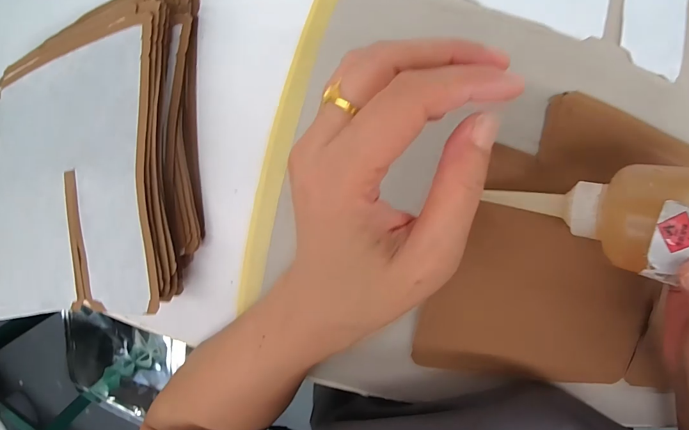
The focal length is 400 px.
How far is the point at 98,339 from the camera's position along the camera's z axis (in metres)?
0.55

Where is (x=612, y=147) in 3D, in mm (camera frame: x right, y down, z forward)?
(170, -50, 211)

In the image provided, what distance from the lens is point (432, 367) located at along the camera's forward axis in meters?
0.24

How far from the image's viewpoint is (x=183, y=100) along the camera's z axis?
24.3cm

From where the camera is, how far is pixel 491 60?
133 mm

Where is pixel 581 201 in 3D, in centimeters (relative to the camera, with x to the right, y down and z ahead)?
(11.8, -0.9, 17.3)

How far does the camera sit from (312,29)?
23.2cm

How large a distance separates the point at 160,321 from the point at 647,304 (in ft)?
1.20

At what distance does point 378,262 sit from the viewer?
0.452 feet

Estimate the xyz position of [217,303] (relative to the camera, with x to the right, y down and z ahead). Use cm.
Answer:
(-9.0, 5.8, 25.9)

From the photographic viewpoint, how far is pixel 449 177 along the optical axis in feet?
0.43

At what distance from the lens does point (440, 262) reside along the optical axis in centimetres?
13.5

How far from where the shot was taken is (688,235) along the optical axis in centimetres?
12.2
